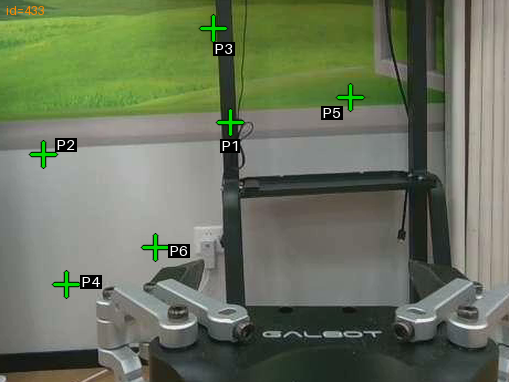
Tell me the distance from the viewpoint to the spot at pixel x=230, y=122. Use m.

1.16 meters

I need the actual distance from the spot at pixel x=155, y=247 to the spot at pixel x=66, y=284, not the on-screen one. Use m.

0.30 meters

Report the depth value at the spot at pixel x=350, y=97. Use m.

1.27 meters

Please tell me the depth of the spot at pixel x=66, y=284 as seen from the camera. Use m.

1.39 meters

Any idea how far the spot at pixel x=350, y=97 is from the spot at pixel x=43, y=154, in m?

0.93 meters

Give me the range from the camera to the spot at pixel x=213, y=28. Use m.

1.25 meters

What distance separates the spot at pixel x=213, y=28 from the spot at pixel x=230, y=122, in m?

0.31 meters

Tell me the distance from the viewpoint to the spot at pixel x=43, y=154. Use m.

1.32 meters

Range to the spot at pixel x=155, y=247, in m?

1.36 meters

